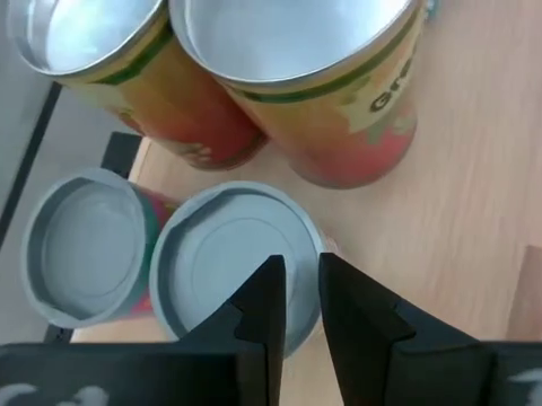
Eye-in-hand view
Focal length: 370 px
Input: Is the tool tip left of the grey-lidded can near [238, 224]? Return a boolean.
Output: false
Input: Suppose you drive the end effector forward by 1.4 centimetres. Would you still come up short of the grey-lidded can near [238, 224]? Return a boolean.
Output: true
